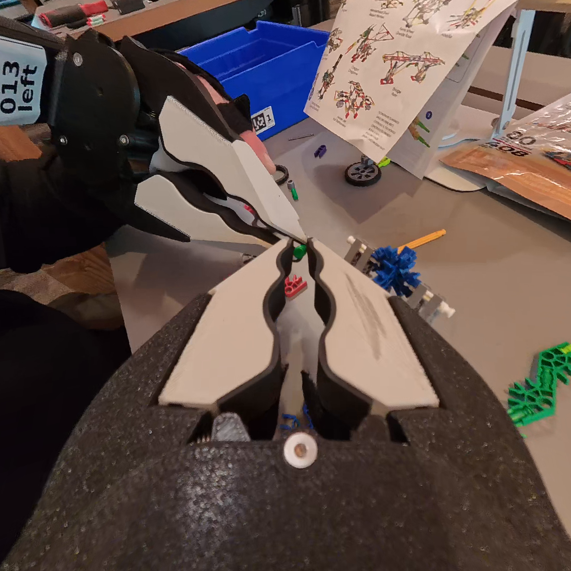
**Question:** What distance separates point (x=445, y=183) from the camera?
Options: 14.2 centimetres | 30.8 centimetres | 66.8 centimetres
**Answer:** 30.8 centimetres

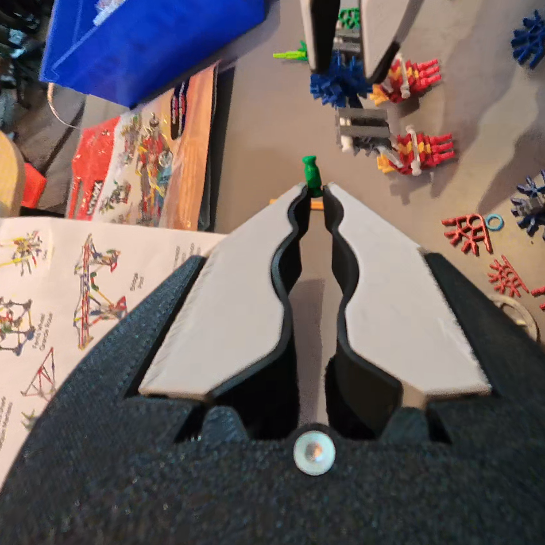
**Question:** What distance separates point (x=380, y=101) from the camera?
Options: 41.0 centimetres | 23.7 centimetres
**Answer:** 23.7 centimetres

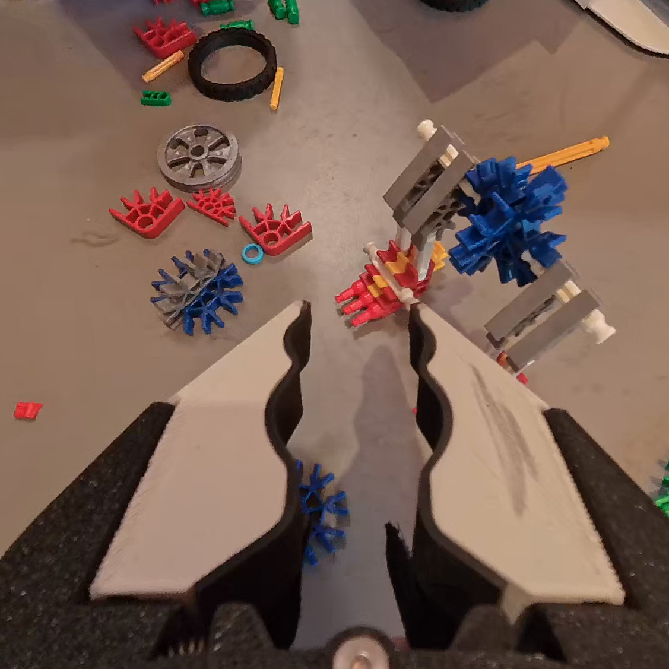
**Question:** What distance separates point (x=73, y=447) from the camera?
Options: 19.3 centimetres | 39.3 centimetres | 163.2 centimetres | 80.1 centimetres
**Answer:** 19.3 centimetres

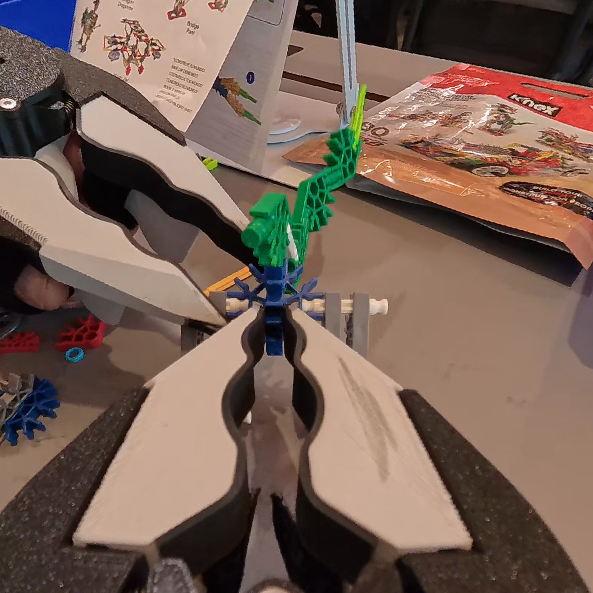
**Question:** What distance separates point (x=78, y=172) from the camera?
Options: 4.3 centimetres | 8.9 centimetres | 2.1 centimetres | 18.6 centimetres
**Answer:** 18.6 centimetres

